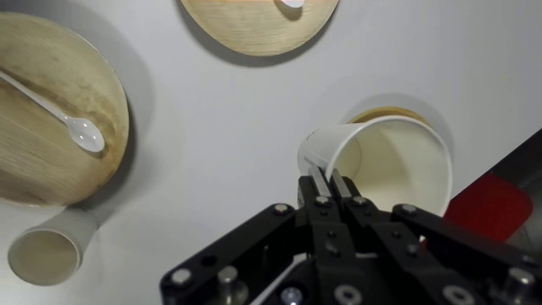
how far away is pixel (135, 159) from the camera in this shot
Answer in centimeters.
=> It's about 44.1 cm away.
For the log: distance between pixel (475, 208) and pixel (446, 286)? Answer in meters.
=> I get 0.714 m.
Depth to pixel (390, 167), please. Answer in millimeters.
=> About 219 mm.
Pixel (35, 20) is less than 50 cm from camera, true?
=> yep
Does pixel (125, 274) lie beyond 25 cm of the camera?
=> yep
